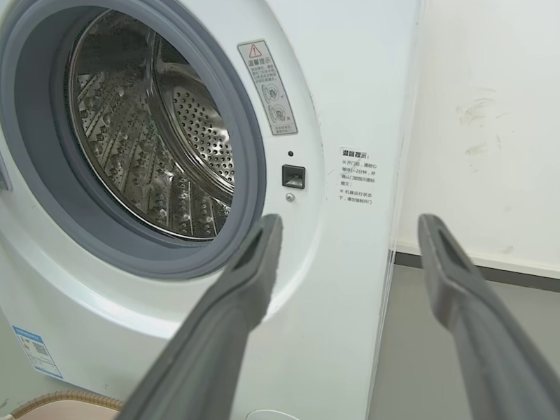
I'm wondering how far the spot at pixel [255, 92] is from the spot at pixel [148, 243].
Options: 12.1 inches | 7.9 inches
12.1 inches
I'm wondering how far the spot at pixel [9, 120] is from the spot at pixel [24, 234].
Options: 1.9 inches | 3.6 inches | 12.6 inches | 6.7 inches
6.7 inches
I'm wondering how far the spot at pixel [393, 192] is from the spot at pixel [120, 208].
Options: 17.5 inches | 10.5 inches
17.5 inches
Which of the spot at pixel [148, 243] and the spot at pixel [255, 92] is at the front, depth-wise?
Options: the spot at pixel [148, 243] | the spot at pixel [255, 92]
the spot at pixel [255, 92]
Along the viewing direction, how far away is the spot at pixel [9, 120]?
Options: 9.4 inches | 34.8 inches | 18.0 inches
18.0 inches
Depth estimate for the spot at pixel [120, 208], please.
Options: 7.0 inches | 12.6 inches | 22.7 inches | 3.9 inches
22.7 inches
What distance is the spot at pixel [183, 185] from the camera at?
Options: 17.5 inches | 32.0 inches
32.0 inches
